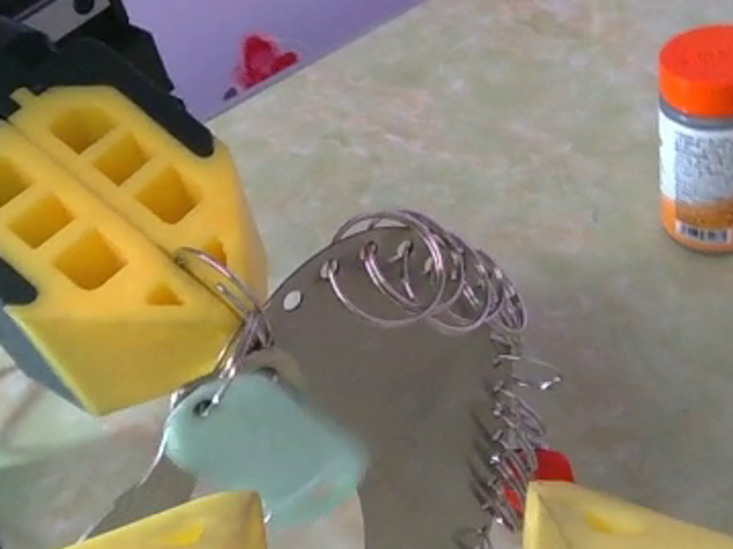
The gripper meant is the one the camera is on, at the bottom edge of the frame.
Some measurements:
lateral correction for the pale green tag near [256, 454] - 2.5cm left
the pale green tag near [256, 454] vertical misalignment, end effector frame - 3.4cm down
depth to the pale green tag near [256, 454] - 15.2cm
